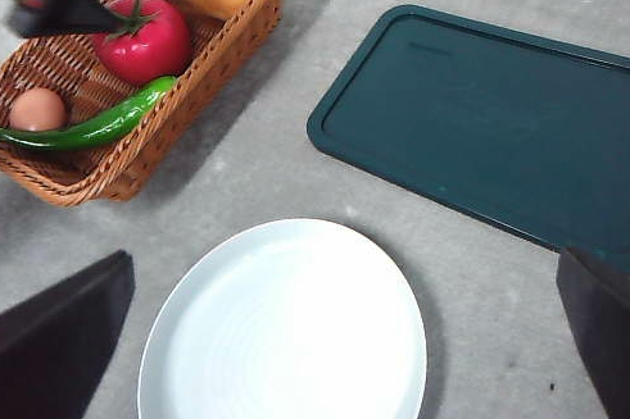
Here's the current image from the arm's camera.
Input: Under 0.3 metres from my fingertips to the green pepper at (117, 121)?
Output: no
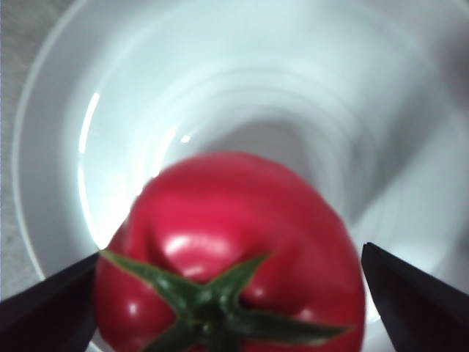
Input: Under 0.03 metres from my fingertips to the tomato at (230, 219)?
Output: no
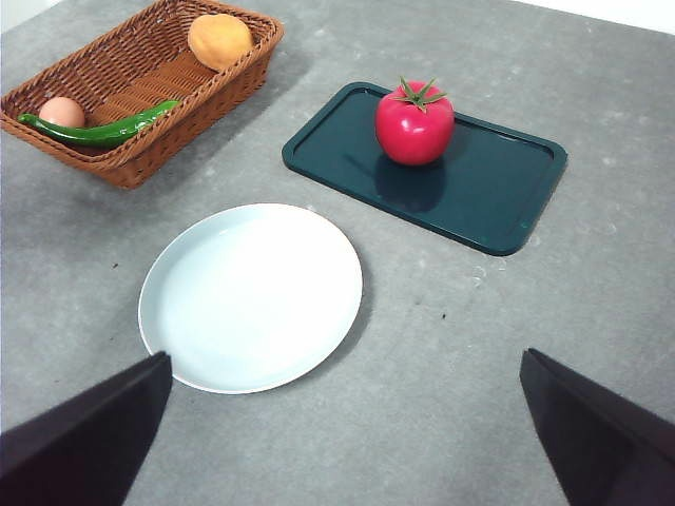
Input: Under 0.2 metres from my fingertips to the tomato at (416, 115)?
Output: no
